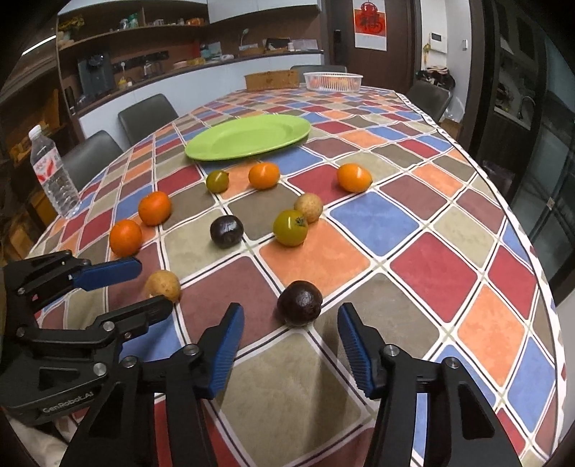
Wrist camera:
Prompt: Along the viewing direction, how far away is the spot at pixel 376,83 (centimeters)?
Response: 175.3 cm

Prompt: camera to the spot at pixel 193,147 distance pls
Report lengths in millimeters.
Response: 327 mm

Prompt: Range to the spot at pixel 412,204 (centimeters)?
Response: 20.9 cm

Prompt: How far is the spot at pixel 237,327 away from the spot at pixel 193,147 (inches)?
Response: 13.2 in

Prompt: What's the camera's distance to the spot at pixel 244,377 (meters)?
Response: 0.114 m

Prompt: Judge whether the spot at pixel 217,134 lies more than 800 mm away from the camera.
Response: no

